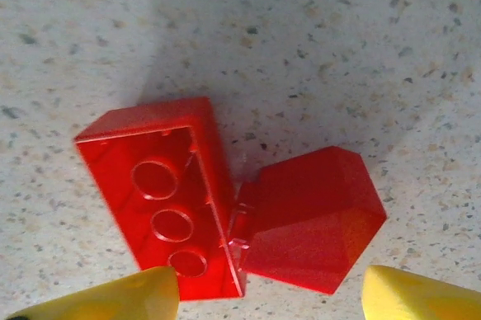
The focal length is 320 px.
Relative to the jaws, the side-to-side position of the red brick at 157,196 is 3 centimetres to the left.
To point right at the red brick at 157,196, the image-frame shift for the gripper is up.
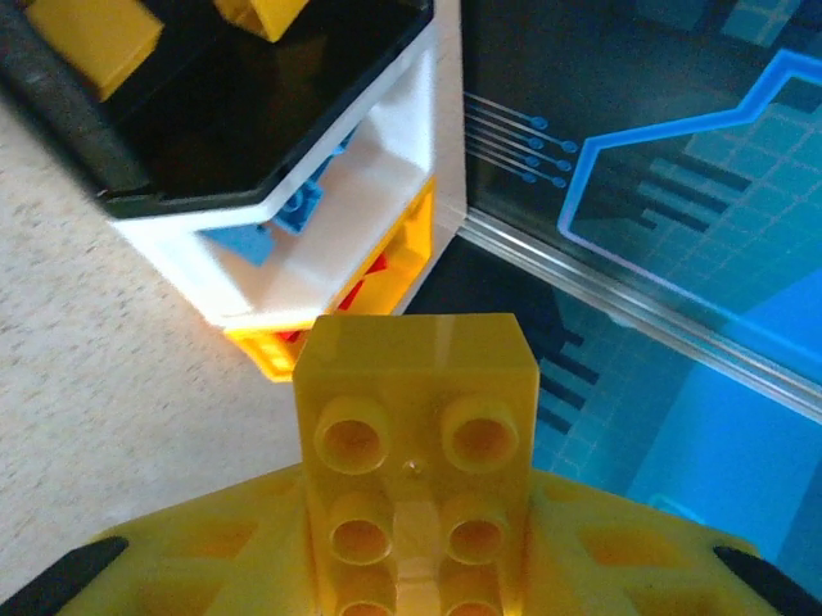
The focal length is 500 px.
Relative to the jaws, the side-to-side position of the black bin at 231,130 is 8 centimetres to the left.
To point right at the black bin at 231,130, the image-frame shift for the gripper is up.
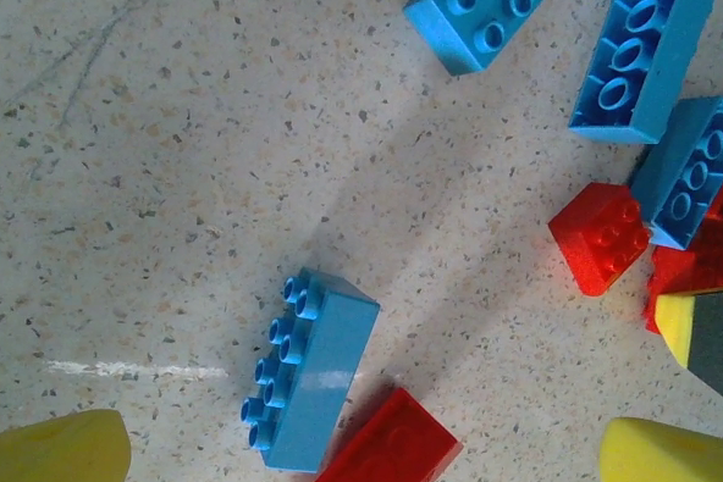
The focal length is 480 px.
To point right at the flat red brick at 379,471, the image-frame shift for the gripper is down.
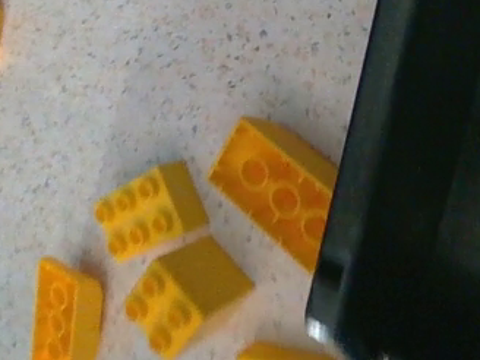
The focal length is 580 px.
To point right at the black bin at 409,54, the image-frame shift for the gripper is up.
